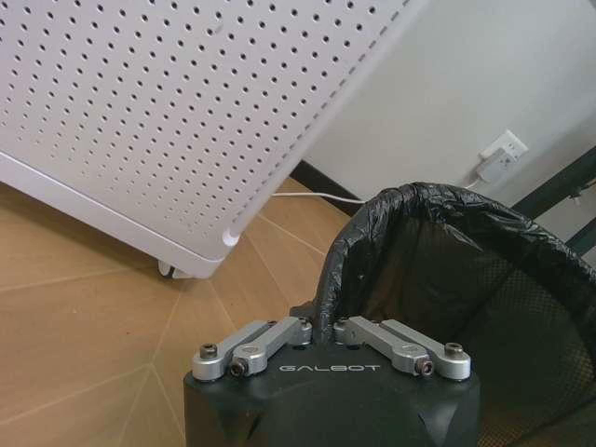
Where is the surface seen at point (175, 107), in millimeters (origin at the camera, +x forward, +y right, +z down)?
(364, -123, -121)

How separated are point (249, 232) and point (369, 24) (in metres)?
0.50

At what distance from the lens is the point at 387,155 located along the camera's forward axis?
948 mm

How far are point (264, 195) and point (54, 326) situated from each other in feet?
0.93

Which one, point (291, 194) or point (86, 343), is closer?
point (86, 343)

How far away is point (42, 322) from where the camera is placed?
0.41 meters

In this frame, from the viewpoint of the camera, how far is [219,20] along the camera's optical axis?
314 mm

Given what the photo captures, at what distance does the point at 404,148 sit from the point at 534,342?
0.74m

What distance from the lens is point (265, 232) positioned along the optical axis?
78.2cm

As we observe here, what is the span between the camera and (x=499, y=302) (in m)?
0.27

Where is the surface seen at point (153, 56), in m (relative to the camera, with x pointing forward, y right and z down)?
(0.337, -0.135, -0.160)

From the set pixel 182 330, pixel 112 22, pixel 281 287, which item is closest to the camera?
pixel 112 22

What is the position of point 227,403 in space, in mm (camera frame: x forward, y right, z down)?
(124, -24, 59)

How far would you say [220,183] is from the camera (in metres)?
0.42

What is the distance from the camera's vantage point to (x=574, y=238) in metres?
0.74

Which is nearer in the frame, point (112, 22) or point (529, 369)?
point (529, 369)

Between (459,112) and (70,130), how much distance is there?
807 millimetres

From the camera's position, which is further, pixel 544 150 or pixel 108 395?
pixel 544 150

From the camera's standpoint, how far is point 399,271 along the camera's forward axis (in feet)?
0.87

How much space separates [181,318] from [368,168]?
0.64m

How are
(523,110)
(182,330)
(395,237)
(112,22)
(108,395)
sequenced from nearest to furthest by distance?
(395,237), (112,22), (108,395), (182,330), (523,110)

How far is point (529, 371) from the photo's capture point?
25.8 centimetres

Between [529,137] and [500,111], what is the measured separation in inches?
4.31
